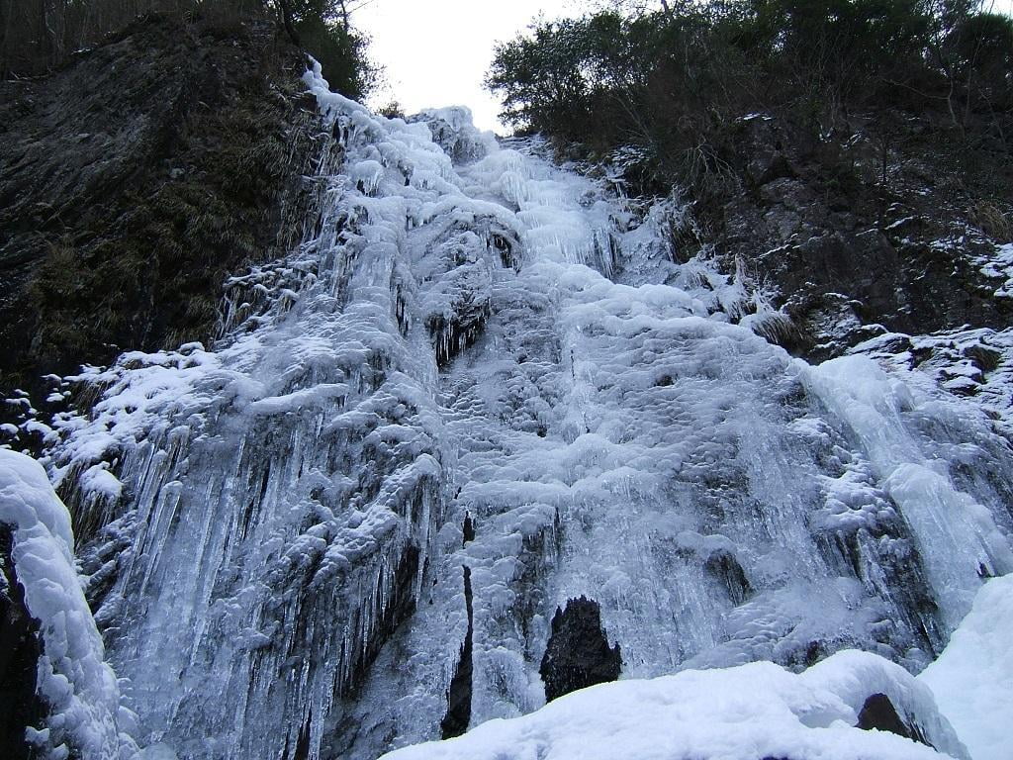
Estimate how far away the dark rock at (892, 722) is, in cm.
303.3
